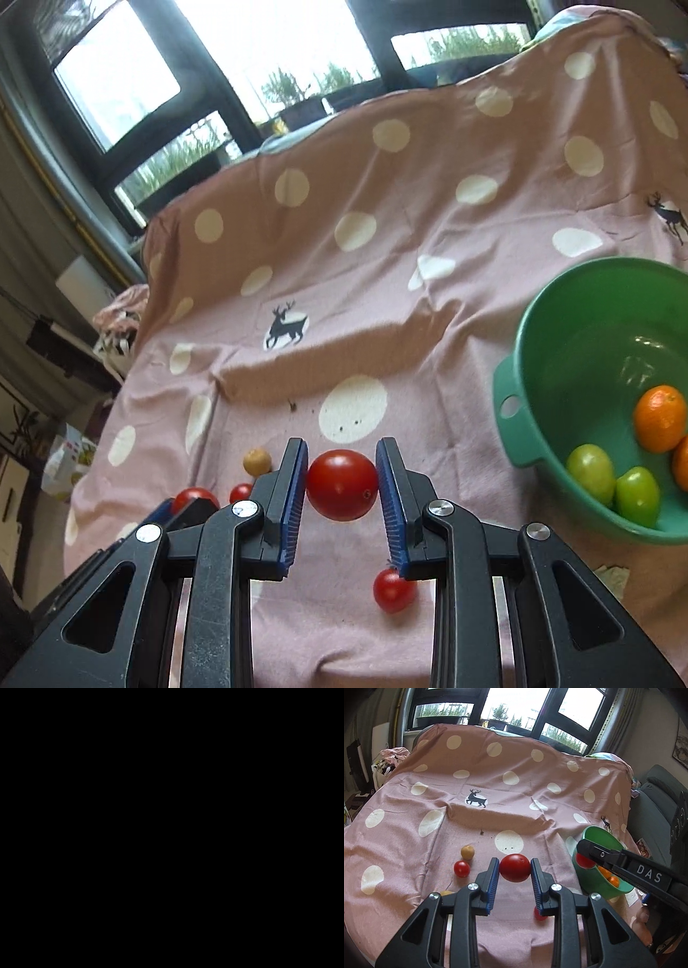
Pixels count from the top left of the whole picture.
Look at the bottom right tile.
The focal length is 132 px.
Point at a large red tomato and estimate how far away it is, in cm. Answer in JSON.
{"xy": [514, 867], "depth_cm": 10.9}
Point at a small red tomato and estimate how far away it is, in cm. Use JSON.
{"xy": [462, 869], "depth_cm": 19.9}
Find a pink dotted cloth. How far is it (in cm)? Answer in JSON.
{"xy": [451, 821], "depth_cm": 27.9}
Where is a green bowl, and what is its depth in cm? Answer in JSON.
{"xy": [599, 836], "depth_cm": 33.9}
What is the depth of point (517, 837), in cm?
32.3
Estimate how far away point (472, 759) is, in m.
0.492
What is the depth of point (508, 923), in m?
0.172
